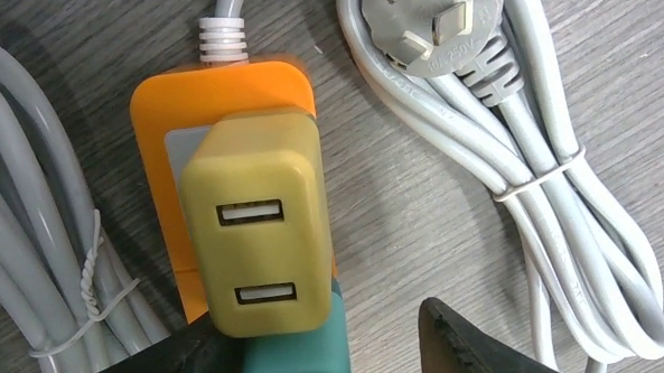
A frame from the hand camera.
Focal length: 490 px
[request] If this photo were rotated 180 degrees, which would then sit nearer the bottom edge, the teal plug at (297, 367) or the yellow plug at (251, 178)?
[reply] The yellow plug.
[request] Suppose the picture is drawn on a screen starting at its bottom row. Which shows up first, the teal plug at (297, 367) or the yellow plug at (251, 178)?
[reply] The teal plug.
